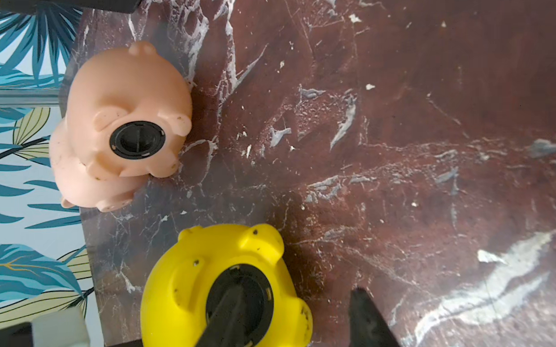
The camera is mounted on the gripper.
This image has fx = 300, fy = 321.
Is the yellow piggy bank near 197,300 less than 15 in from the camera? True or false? True.
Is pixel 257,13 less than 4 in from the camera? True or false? False.
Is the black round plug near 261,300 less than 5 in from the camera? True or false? False.
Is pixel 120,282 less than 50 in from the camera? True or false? True.
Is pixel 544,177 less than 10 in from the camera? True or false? True.
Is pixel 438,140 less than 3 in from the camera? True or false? False.
